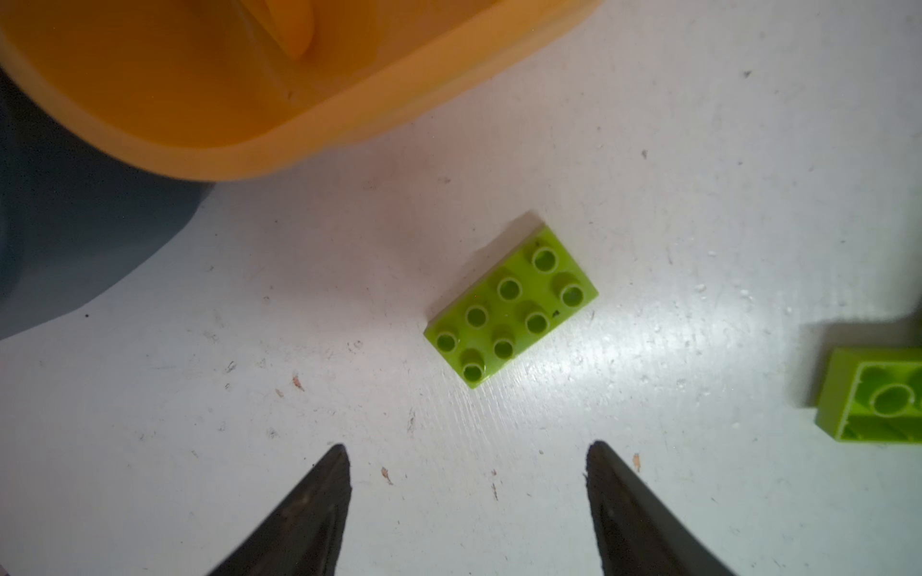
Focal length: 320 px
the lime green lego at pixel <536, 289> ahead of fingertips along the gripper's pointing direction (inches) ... 1.8
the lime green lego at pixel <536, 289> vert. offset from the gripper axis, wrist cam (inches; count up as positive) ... 1.2
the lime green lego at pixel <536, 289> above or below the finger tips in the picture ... above
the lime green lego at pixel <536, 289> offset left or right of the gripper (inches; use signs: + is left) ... -1.1
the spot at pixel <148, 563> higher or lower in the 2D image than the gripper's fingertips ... lower
